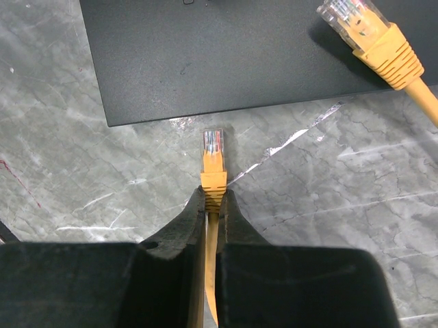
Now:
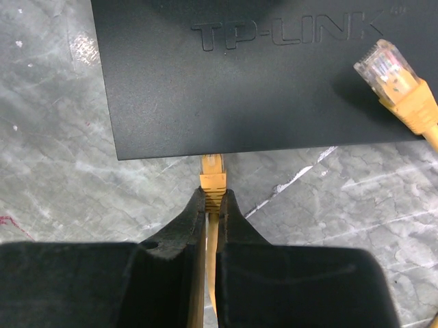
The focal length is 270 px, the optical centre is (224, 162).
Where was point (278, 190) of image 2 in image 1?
[269, 154]
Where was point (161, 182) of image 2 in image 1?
[148, 136]
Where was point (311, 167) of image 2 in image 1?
[306, 130]
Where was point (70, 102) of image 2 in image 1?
[64, 46]
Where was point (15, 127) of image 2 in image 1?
[11, 69]
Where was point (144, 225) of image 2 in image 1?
[129, 180]
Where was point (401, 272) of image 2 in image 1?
[400, 258]
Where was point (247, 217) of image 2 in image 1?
[234, 180]
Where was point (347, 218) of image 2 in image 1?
[342, 191]
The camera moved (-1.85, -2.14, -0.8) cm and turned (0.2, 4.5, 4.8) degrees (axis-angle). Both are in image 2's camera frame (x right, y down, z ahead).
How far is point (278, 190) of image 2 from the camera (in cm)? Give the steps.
In image 1: (269, 154)
Lens distortion: small
With the camera's turn undone = (269, 154) rotated by (-0.2, -4.5, -4.8) degrees = (247, 152)
Disparity in y = 152 - 190 = -38 px
Pixels from centre = 152 - 162 = -10 px
Depth = (focal length * move down - pixels from centre * move ahead) / disparity = (270 * (-2.14) - (-10) * (-0.8)) / (-38) = (-577.8 - 8) / (-38) = -585.8 / (-38) = 15.4 cm
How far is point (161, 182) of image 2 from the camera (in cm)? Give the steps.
In image 1: (148, 136)
Lens distortion: small
With the camera's turn undone = (148, 136) rotated by (-0.2, -4.5, -4.8) degrees = (123, 144)
Disparity in x = 123 - 161 = -38 px
Pixels from centre = 123 - 224 = -101 px
Depth = (focal length * move right - pixels from centre * move ahead) / disparity = (270 * (-1.85) - (-101) * (-0.8)) / (-38) = (-499.5 - 80.8) / (-38) = -580.3 / (-38) = 15.3 cm
